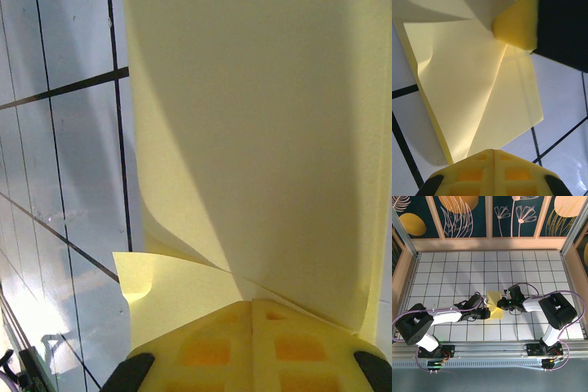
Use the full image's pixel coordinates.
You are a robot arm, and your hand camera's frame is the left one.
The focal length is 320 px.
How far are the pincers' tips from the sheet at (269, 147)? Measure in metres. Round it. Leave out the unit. 0.05
